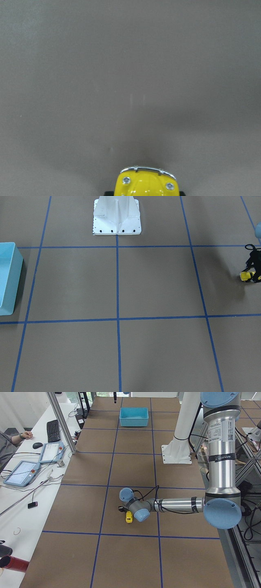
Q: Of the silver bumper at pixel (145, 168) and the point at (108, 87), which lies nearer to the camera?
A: The silver bumper at pixel (145, 168).
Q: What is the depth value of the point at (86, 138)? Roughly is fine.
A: 17cm.
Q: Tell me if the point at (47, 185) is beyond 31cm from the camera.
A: No.
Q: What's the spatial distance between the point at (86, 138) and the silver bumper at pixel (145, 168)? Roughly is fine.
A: 6cm.
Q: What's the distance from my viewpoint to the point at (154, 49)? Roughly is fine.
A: 19cm.
